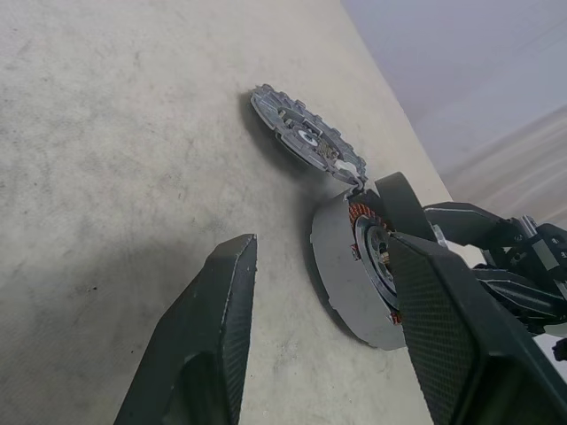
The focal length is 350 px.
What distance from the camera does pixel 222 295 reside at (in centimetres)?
7.5

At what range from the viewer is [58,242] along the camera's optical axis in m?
0.089

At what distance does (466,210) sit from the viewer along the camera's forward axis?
0.693 feet

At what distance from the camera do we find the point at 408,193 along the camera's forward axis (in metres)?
0.185

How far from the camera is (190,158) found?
141 mm

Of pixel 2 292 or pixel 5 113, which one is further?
pixel 5 113

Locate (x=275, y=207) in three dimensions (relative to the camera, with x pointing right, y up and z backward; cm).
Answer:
(-0.4, 0.4, -17.1)

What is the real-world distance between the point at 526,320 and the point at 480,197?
0.885m

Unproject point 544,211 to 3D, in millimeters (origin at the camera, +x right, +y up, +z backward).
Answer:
(694, 11, -915)

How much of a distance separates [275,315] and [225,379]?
71 mm

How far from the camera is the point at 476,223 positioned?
219 millimetres

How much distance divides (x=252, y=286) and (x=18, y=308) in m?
0.059

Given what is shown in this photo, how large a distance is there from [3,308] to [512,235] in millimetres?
250

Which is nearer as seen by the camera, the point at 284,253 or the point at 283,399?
the point at 283,399

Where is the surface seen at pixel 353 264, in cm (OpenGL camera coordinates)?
(3.1, -2.2, -15.4)

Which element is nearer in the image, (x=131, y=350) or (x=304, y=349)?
(x=131, y=350)

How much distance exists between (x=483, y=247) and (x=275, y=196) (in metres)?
0.153

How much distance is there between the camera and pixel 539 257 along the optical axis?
203 mm

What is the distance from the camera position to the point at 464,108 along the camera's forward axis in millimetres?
928

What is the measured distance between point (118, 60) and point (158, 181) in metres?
0.056

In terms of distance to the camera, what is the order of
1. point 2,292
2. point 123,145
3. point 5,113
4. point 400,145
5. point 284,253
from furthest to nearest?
point 400,145 > point 284,253 > point 123,145 > point 5,113 > point 2,292

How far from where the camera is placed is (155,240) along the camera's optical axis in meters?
0.111

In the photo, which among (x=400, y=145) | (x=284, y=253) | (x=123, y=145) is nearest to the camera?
(x=123, y=145)
